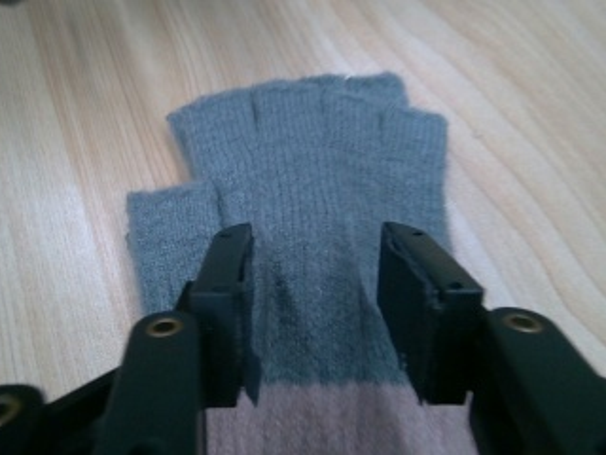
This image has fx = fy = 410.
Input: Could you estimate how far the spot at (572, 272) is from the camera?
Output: The spot at (572, 272) is at a depth of 152 millimeters.
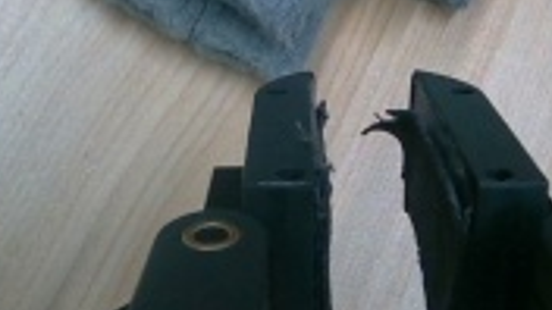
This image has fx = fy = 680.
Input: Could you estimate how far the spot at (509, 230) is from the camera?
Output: The spot at (509, 230) is at a depth of 79 millimeters.
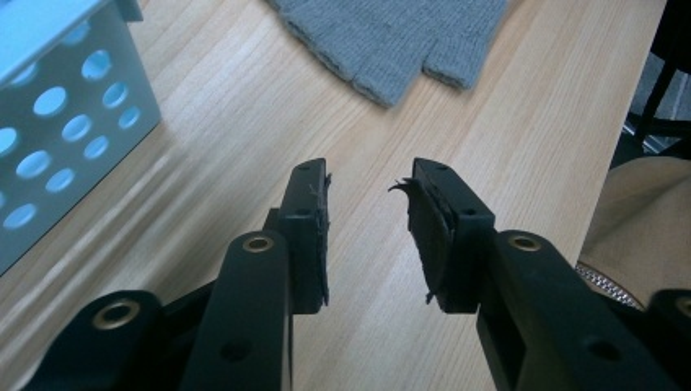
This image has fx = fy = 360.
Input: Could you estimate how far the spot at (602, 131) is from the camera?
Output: The spot at (602, 131) is at a depth of 211 millimeters.
